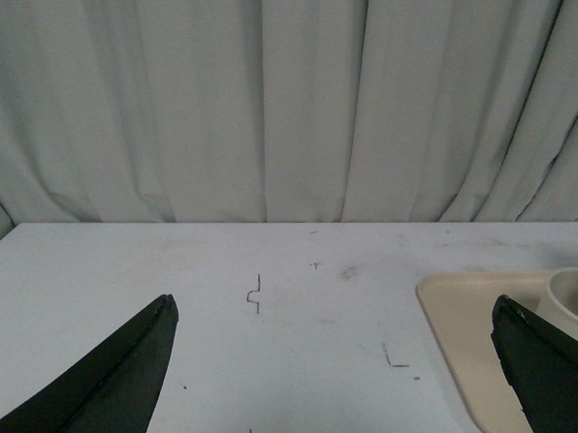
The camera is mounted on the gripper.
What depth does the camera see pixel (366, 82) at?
around 47.4 cm

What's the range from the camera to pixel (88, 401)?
around 6.5 cm

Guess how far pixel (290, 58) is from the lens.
around 45.7 cm

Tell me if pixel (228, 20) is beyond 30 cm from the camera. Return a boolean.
true

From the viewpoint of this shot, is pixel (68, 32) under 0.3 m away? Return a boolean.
false

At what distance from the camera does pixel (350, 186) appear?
around 57.2 cm

